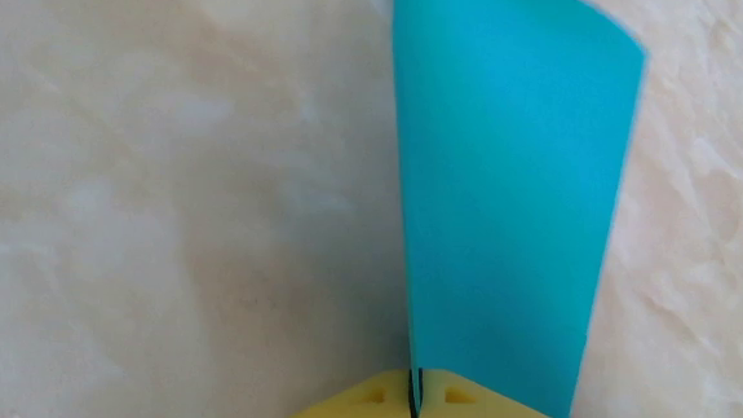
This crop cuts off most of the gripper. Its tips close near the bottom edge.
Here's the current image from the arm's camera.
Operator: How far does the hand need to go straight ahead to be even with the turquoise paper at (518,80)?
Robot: Roughly 7.1 centimetres
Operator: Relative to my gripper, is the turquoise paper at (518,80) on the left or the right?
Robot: Right
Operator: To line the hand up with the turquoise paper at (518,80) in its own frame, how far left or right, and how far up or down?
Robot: 2.8 centimetres to the right / 4.3 centimetres up
